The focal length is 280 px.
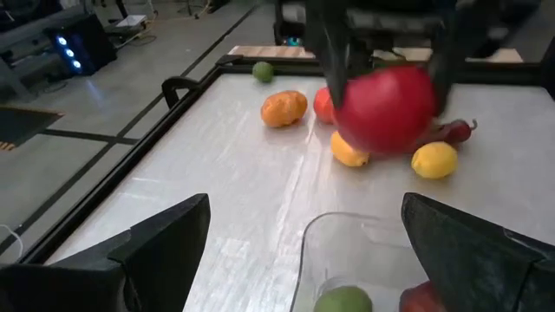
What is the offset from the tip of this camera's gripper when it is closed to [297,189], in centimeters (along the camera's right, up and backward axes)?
(1.5, -2.7, -31.9)

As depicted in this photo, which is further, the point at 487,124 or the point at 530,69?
the point at 530,69

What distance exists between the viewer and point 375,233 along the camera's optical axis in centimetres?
27.0

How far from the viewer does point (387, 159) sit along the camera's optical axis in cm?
45.5

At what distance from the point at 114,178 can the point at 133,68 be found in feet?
10.46

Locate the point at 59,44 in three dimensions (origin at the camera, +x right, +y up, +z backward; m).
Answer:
(-2.348, 1.216, -2.953)

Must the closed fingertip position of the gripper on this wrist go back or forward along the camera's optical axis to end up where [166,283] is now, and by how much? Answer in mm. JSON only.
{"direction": "back", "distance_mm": 35}

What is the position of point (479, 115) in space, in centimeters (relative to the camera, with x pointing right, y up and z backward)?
(36.5, 7.9, -51.0)

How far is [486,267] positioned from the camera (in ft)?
0.23

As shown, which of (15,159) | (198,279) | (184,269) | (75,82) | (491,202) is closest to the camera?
(184,269)

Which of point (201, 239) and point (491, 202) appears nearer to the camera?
point (201, 239)

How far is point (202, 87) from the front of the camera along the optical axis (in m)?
0.68

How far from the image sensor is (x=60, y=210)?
65.05 inches

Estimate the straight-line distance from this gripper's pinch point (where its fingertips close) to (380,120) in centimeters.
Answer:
9.4

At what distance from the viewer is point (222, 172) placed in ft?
1.55

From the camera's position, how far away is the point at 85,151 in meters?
2.07

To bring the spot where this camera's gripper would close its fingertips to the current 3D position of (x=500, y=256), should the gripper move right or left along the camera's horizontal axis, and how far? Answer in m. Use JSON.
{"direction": "right", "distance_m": 0.041}

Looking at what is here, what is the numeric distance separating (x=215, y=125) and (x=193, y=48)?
3.21 meters

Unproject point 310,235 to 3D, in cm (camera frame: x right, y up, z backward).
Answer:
(2.7, -6.8, -25.1)

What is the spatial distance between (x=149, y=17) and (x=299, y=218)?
508.3cm

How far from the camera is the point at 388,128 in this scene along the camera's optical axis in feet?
0.57

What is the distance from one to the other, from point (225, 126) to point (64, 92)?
319.0cm

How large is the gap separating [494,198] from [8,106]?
12.703 ft

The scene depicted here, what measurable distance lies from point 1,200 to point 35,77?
6.461 feet

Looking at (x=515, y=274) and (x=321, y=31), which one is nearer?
(x=515, y=274)

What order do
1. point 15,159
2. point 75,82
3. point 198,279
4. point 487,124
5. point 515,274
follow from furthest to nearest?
point 75,82, point 15,159, point 487,124, point 198,279, point 515,274

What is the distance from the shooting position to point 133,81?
9.421ft
